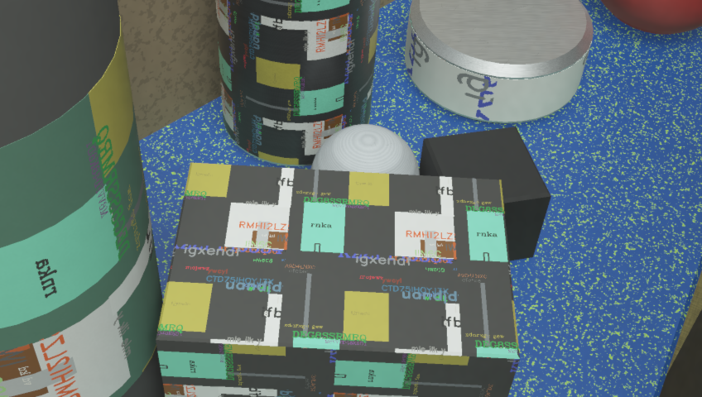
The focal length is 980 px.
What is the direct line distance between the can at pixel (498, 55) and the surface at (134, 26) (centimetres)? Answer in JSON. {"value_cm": 15.6}
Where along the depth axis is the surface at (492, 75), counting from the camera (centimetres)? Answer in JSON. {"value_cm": 42.4}
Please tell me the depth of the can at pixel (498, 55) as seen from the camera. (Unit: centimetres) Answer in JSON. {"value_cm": 42.7}
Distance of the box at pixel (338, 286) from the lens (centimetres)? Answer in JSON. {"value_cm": 30.3}
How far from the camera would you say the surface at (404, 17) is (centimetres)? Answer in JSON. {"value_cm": 49.9}
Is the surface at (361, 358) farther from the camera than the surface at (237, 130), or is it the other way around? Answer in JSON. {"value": "surface at (237, 130)"}
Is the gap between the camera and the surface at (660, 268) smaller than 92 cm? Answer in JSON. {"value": true}
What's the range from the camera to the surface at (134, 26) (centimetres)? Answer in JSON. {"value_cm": 38.8}
